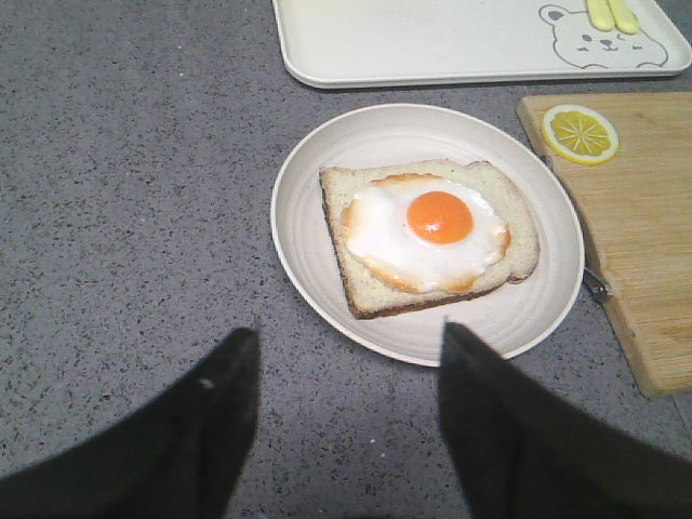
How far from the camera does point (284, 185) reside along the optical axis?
33.9 cm

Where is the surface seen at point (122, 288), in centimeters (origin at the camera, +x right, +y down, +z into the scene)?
(-13.1, 3.1, 31.1)

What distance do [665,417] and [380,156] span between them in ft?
0.786

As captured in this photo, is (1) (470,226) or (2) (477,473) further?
(1) (470,226)

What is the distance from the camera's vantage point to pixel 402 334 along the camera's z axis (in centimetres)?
30.9

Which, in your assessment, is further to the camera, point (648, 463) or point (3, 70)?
point (3, 70)

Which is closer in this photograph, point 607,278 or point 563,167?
point 607,278

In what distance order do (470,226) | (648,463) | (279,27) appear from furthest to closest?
(279,27), (470,226), (648,463)

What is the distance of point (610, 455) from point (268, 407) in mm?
234

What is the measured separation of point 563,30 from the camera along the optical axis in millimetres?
496

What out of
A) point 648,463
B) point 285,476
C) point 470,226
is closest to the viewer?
point 648,463

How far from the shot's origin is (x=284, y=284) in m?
0.325

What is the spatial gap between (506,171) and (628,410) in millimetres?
169

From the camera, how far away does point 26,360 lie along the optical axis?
0.926 ft

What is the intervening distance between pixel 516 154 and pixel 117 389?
0.291m

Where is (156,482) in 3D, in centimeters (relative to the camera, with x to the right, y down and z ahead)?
(-2.5, 3.2, 7.0)

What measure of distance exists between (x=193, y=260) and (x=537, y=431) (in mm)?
278

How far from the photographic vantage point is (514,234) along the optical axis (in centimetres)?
34.5

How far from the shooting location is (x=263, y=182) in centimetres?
36.6

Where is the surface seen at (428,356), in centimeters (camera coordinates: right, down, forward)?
(4.5, 6.7, 29.4)

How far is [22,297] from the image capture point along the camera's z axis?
0.300 meters

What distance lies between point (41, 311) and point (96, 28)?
0.248 meters

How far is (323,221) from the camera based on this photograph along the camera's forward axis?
0.351 metres
